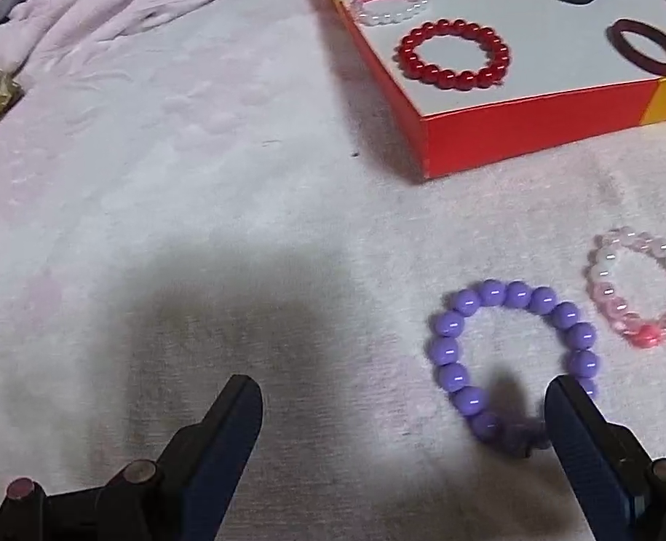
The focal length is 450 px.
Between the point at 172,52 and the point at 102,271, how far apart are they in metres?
0.204

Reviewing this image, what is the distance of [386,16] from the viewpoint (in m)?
0.248

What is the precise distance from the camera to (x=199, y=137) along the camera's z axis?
22.8cm

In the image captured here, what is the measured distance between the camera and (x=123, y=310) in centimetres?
17.7

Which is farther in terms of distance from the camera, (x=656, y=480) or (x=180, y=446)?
(x=180, y=446)

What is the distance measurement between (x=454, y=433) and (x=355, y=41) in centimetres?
21.6

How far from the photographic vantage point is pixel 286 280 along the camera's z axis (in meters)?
0.168

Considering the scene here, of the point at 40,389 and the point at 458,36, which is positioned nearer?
the point at 40,389

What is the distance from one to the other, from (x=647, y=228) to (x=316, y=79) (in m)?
0.186

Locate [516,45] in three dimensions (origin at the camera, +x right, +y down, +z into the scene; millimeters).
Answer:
(98, -126, 209)

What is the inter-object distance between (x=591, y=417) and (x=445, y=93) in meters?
0.165

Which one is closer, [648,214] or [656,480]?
[656,480]

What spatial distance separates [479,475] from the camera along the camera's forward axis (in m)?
0.117

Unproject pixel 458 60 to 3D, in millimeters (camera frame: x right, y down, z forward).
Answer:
(63, -111, 210)

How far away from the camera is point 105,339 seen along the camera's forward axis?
0.564 ft

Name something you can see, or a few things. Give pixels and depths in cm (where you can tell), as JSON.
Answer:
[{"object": "purple bead bracelet", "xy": [509, 361]}, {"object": "pink bead bracelet", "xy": [643, 286]}, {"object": "pink-white bracelet", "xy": [389, 6]}, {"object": "red box lid", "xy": [604, 116], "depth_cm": 15.8}, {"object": "dark bangle", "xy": [645, 47]}, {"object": "red bead bracelet", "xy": [453, 54]}]

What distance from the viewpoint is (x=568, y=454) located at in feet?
0.291

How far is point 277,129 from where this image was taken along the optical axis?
21.7 centimetres
